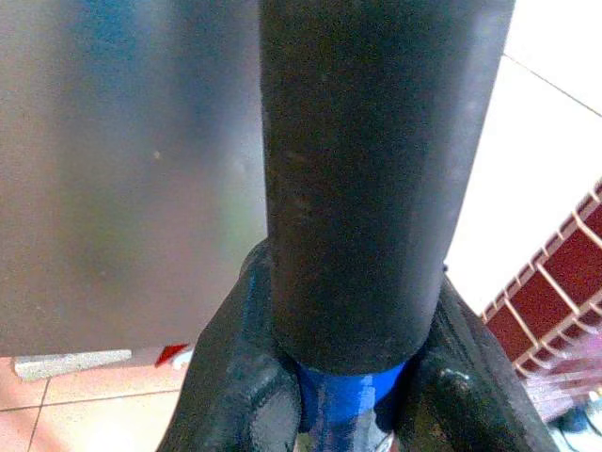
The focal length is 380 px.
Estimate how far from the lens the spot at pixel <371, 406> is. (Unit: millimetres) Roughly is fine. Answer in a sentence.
In camera coordinates, the spot at pixel <371, 406> has a depth of 64 millimeters.
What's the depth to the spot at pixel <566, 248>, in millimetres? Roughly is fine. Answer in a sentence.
Looking through the camera, the spot at pixel <566, 248> is about 300 millimeters away.
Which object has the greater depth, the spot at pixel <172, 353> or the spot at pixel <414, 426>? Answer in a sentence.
In terms of distance to the camera, between the spot at pixel <172, 353> and the spot at pixel <414, 426> the larger belongs to the spot at pixel <172, 353>.
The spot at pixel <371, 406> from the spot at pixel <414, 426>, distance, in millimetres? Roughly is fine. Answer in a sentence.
The spot at pixel <414, 426> lies at a distance from the spot at pixel <371, 406> of about 9 millimeters.
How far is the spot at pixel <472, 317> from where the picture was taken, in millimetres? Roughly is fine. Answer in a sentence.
The depth at the spot at pixel <472, 317> is 66 millimeters.
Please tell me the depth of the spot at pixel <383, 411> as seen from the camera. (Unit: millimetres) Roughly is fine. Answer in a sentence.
The spot at pixel <383, 411> lies at roughly 66 millimeters from the camera.
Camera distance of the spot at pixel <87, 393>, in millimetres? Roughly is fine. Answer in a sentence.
In camera coordinates, the spot at pixel <87, 393> has a depth of 767 millimeters.
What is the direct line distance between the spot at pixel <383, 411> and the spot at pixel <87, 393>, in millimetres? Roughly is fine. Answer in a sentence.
The actual distance between the spot at pixel <383, 411> and the spot at pixel <87, 393> is close to 890 millimeters.
